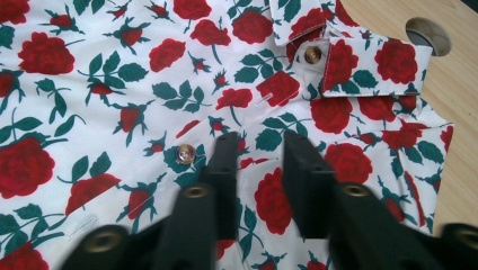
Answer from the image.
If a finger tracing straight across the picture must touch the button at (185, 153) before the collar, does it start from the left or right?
left
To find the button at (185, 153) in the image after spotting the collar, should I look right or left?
left
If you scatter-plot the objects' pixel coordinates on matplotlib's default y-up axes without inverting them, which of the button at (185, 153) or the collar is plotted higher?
the button
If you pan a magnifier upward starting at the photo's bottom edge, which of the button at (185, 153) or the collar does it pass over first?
the button
